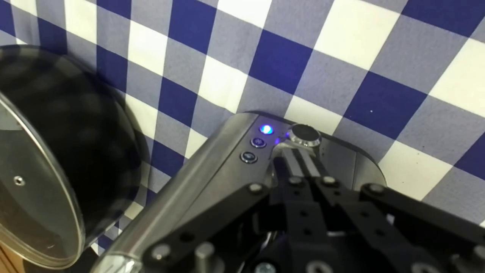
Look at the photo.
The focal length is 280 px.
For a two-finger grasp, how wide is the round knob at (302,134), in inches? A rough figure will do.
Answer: 1
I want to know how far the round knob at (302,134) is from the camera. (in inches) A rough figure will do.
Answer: 8
